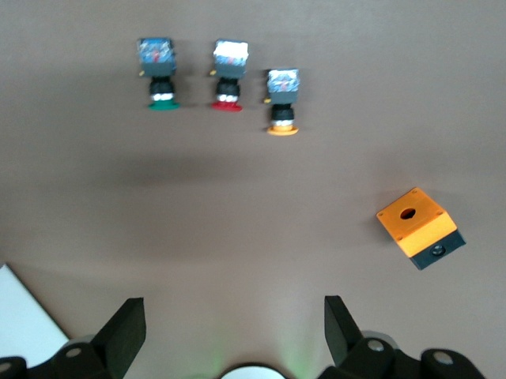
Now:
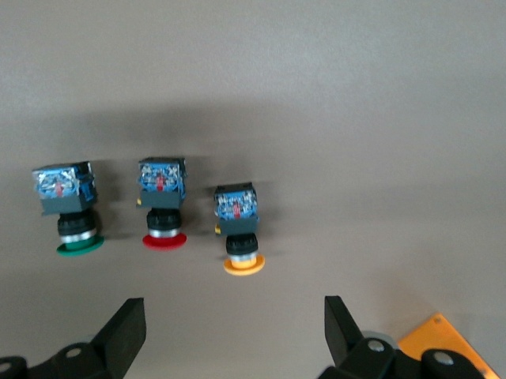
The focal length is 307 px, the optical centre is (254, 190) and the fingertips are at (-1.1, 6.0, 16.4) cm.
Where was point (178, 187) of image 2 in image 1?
[242, 63]
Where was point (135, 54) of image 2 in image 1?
out of view
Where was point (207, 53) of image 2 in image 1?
out of view
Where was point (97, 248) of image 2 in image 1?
[175, 108]
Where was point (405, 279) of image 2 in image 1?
[396, 158]
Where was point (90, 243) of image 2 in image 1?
[171, 103]
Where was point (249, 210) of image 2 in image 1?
[293, 86]
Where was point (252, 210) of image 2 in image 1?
[295, 86]
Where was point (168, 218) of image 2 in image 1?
[232, 87]
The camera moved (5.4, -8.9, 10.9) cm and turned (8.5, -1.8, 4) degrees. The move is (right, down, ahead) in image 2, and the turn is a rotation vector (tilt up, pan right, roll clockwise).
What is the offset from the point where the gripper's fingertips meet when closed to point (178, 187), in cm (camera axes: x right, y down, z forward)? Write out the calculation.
Same point in image 1: (242, 63)
Lens distortion: small
Corrected for the turn = (242, 63) rotated by (-8.5, 1.8, -4) degrees = (245, 114)
Parallax in y = 114 - 187 = -73 px
Pixels from centre = 114 - 190 = -76 px
Depth = (focal length * move down - pixels from centre * move ahead) / parallax = (307 * (-8.9) - (-76) * 10.9) / (-73) = (-2732.3 - (-828.4)) / (-73) = -1903.9 / (-73) = 26.1 cm
Right of the camera = (x - centre x) * depth / focal length = (178 - 254) * 26.1 / 307 = -6.5 cm
Down from the camera = (y - centre y) * depth / focal length = (187 - 190) * 26.1 / 307 = -0.3 cm
Offset = (right, down, depth) - fingertips = (-6.5, -0.3, 26.1) - (-1.1, 6.0, 16.4) = (-5.4, -6.3, 9.7) cm
If I closed now, would that point be between the fingertips? no
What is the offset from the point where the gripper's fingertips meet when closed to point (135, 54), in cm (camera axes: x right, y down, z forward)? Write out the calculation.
Same point in image 1: out of view, so can't triangulate
Depth: about 24.7 cm
Right of the camera: about -9.7 cm
Down from the camera: about -11.1 cm
Offset = (right, down, depth) - fingertips = (-9.7, -11.1, 24.7) - (-1.1, 6.0, 16.4) = (-8.6, -17.1, 8.3) cm
If I closed now, would that point be between the fingertips? no
